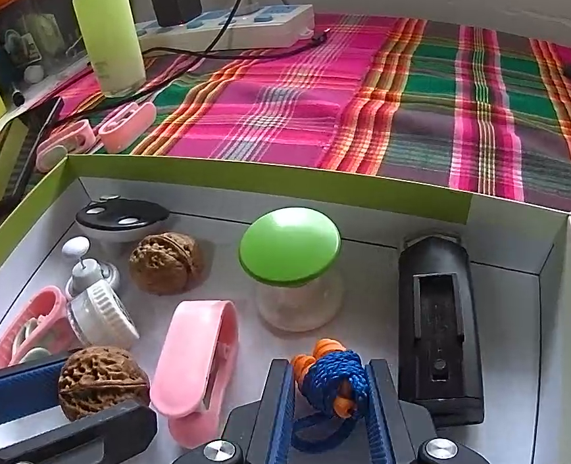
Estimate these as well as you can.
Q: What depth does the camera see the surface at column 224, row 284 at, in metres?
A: 0.161 m
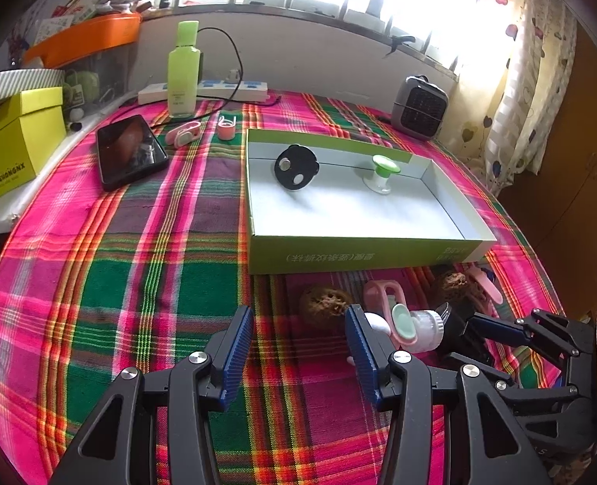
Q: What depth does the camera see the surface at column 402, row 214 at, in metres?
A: 0.228 m
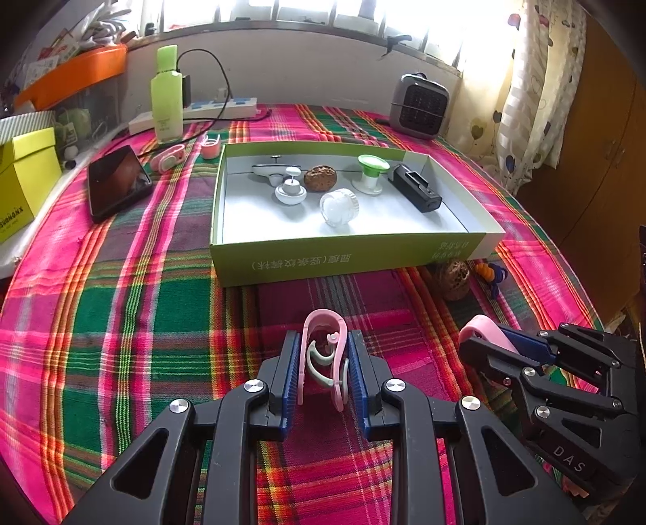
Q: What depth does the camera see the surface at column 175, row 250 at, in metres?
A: 0.157 m
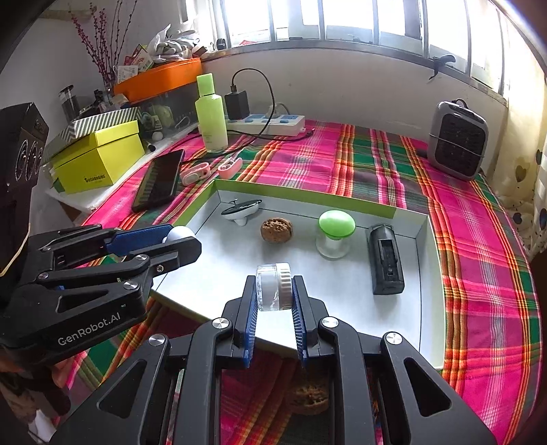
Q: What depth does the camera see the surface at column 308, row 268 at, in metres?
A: 0.181 m
